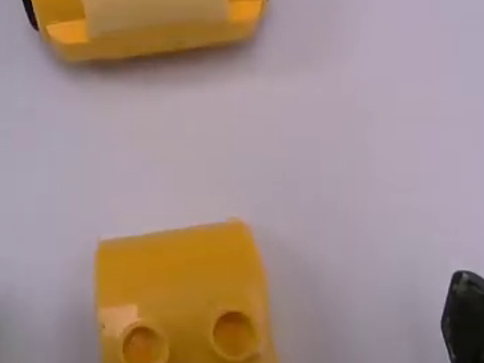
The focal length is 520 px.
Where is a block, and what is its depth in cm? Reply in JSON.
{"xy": [185, 307], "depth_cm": 9.4}
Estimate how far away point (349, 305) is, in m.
0.12
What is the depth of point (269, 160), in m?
0.13
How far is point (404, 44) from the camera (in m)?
0.15
